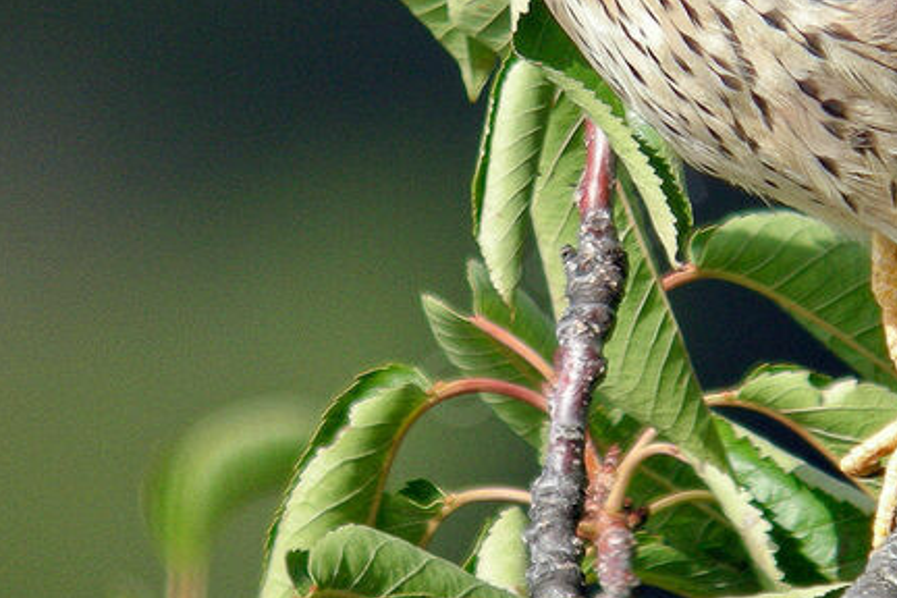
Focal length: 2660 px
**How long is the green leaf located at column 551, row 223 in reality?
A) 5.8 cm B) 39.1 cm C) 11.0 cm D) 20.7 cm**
C

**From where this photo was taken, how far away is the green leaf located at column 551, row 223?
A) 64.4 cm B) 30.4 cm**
A

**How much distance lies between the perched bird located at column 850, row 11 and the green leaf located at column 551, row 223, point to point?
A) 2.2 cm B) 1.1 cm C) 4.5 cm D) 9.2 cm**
D

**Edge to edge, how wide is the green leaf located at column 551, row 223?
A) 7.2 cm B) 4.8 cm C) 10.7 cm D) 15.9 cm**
B

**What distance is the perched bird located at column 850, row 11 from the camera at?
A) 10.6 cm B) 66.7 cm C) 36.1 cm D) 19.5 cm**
B

